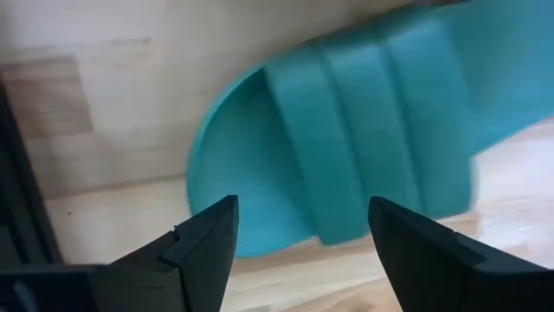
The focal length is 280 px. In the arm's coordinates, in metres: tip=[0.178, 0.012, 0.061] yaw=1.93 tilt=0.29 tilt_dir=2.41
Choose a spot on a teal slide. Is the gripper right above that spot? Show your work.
Teal slide: pixel (358, 120)
Where the gripper would land: (273, 172)
Error right in the picture ≈ 0.037 m
Error up in the picture ≈ 0.031 m
Picture right, in the arm's axes = (cos(yaw), sin(yaw)) = (cos(1.93), sin(1.93)) = (-0.352, 0.936)
Picture up, in the arm's axes = (-sin(yaw), cos(yaw)) = (-0.936, -0.352)
Move = error right × picture right + error up × picture up = 0.037 × (-0.352, 0.936) + 0.031 × (-0.936, -0.352) = (-0.042, 0.024) m
New position = tip + move = (0.178, 0.012) + (-0.042, 0.024) = (0.136, 0.036) m
Distance to move = √((-0.042)² + 0.024²) = 0.048 m
Lined up (within 0.02 m)? 0.048 ≥ 0.02, so no
